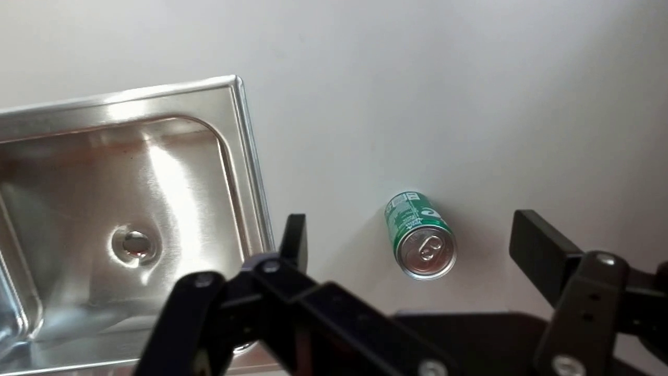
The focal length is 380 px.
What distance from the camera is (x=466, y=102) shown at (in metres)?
0.399

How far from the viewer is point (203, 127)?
41.0 centimetres

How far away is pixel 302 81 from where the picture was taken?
1.297ft

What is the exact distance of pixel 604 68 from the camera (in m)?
0.388

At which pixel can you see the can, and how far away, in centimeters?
(422, 235), 34.1 centimeters

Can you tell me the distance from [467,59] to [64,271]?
522mm

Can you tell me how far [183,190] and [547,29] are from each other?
41.8 centimetres

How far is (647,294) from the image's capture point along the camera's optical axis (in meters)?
0.111

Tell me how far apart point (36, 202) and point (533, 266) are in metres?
0.515

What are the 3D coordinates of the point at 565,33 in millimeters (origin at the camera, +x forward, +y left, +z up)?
(380, -226, 154)

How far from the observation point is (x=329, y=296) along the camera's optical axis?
0.311ft

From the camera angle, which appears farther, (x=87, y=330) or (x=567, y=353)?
(x=87, y=330)

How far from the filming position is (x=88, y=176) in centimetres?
43.3

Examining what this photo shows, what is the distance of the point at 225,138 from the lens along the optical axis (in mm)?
408

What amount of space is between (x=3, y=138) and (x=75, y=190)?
0.276 feet

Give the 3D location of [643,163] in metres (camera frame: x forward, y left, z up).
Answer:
(0.414, -0.330, 0.028)
